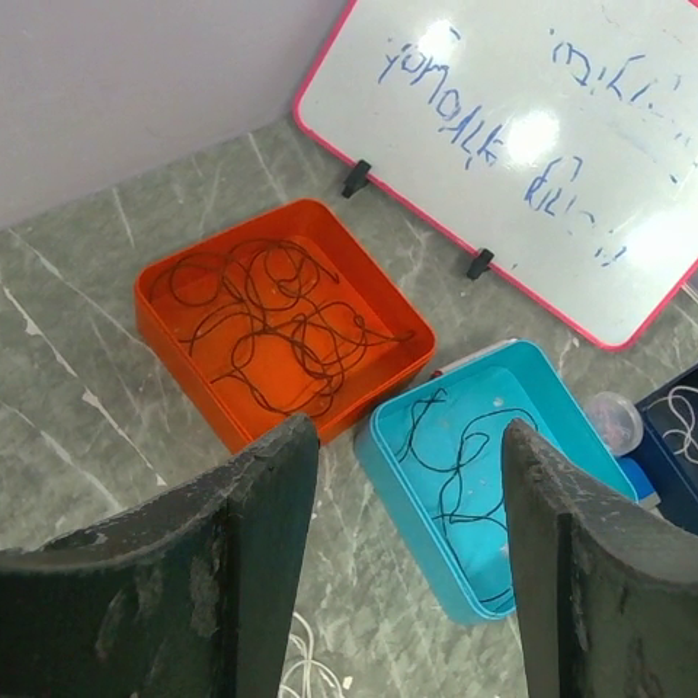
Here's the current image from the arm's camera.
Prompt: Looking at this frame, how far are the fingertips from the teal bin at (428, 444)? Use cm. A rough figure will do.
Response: 41 cm

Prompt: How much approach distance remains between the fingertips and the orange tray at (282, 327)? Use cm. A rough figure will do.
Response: 28 cm

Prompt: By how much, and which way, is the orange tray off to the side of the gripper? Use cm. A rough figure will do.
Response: left by 13 cm

